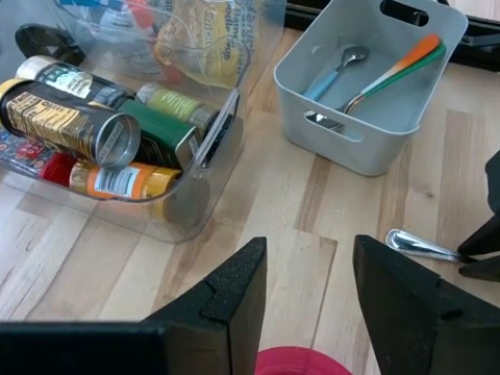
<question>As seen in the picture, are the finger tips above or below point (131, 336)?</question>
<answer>Above</answer>
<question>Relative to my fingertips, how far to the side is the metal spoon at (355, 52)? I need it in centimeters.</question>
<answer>8.2 centimeters right</answer>
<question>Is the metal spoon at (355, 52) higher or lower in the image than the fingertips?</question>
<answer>Higher</answer>
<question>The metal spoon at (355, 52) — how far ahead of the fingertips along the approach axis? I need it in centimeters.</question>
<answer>Around 35.8 centimeters</answer>
